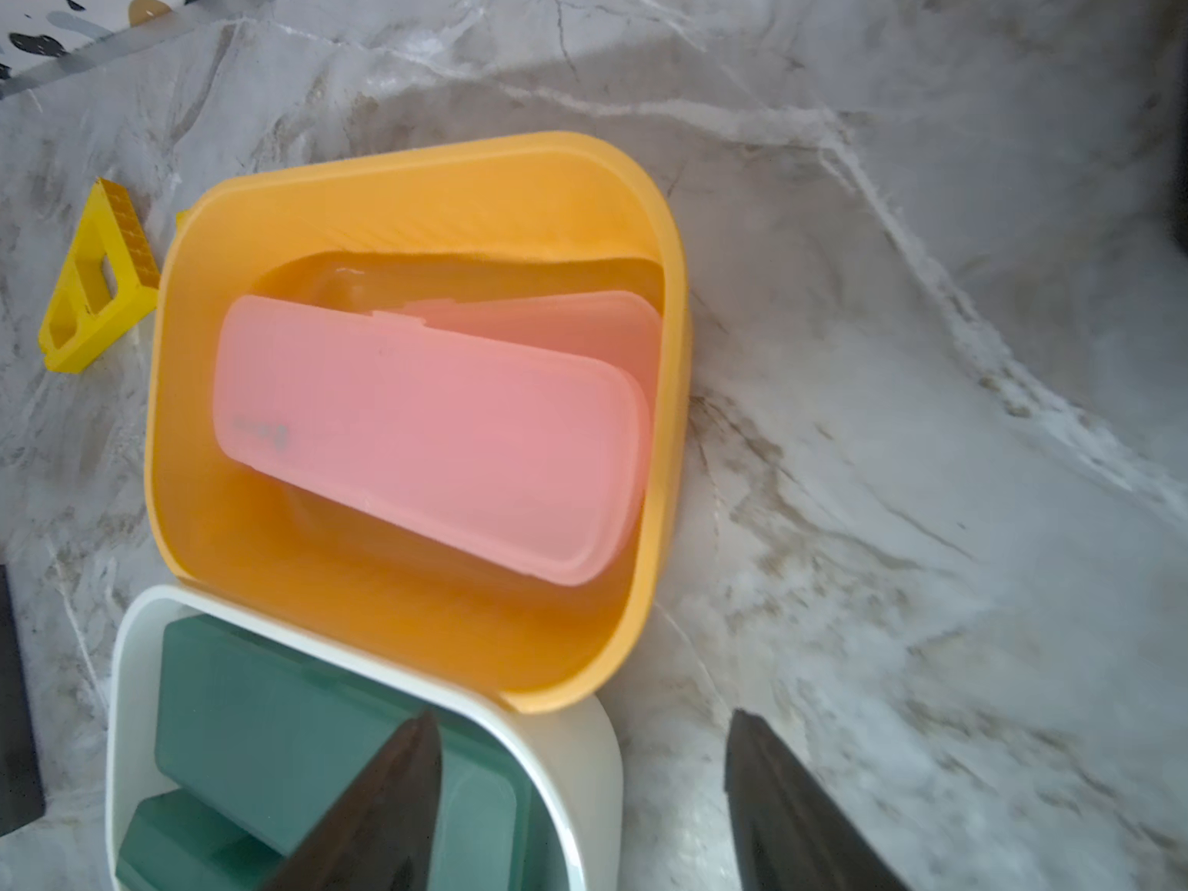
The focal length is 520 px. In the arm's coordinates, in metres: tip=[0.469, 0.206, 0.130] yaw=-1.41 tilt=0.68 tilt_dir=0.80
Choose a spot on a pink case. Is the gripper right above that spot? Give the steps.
Pink case: at (481, 441)
Where the gripper would land: (715, 613)
Error right in the image ~ -0.070 m
Error up in the image ~ 0.058 m
Image right, in the arm's axes = (cos(yaw), sin(yaw)) = (cos(-1.41), sin(-1.41)) = (0.160, -0.987)
Image up, in the arm's axes = (-sin(yaw), cos(yaw)) = (0.987, 0.160)
Move = error right * image right + error up * image up = -0.070 * (0.160, -0.987) + 0.058 * (0.987, 0.160) = (0.046, 0.078) m
Target = tip + move = (0.469, 0.206) + (0.046, 0.078) = (0.515, 0.284) m
Distance to move = sqrt(0.046**2 + 0.078**2) = 0.091 m
Lined up (within 0.02 m)? 0.091 >= 0.02, so no
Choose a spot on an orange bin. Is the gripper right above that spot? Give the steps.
Orange bin: at (516, 216)
Where the gripper would land: (715, 613)
Error right in the image ~ -0.060 m
Error up in the image ~ 0.134 m
Image right, in the arm's axes = (cos(yaw), sin(yaw)) = (cos(-1.41), sin(-1.41)) = (0.160, -0.987)
Image up, in the arm's axes = (-sin(yaw), cos(yaw)) = (0.987, 0.160)
Move = error right * image right + error up * image up = -0.060 * (0.160, -0.987) + 0.134 * (0.987, 0.160) = (0.123, 0.081) m
Target = tip + move = (0.469, 0.206) + (0.123, 0.081) = (0.592, 0.287) m
Distance to move = sqrt(0.123**2 + 0.081**2) = 0.147 m
Lined up (within 0.02 m)? 0.147 >= 0.02, so no
